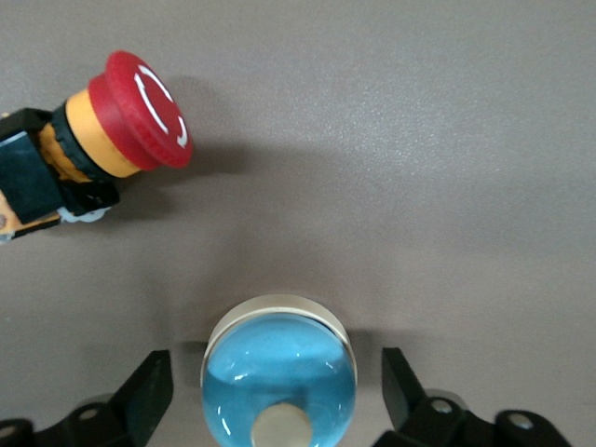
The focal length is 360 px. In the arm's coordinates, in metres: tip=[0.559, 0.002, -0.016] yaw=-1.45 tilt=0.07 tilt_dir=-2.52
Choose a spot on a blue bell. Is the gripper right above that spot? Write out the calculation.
Blue bell: at (278, 372)
Spot straight below the gripper: (276, 356)
Gap right in the picture ≈ 0.002 m
Gap up in the picture ≈ 0.018 m (measured in the arm's xy plane; from this camera angle, the point appears below the landing spot)
Picture right, in the arm's axes = (cos(yaw), sin(yaw)) = (cos(-1.45), sin(-1.45)) = (0.121, -0.993)
Picture up, in the arm's axes = (-sin(yaw), cos(yaw)) = (0.993, 0.121)
Move = gap right * picture right + gap up * picture up = 0.002 * (0.121, -0.993) + 0.018 * (0.993, 0.121) = (0.018, 0.000) m
New position = tip + move = (0.559, 0.002) + (0.018, 0.000) = (0.577, 0.002) m
Length of the move = sqrt(0.018^2 + 0.000^2) = 0.018 m
Lined up (within 0.02 m)? 0.018 < 0.02, so yes
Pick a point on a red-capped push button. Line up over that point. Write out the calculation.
Red-capped push button: at (98, 148)
Spot straight below the gripper: (276, 356)
Gap right in the picture ≈ -0.050 m
Gap up in the picture ≈ 0.092 m
Picture right, in the arm's axes = (cos(yaw), sin(yaw)) = (cos(-1.45), sin(-1.45)) = (0.121, -0.993)
Picture up, in the arm's axes = (-sin(yaw), cos(yaw)) = (0.993, 0.121)
Move = gap right * picture right + gap up * picture up = -0.050 * (0.121, -0.993) + 0.092 * (0.993, 0.121) = (0.085, 0.061) m
New position = tip + move = (0.559, 0.002) + (0.085, 0.061) = (0.644, 0.063) m
Length of the move = sqrt(0.085^2 + 0.061^2) = 0.105 m
Lined up already (within 0.02 m)? 0.105 >= 0.02, so no
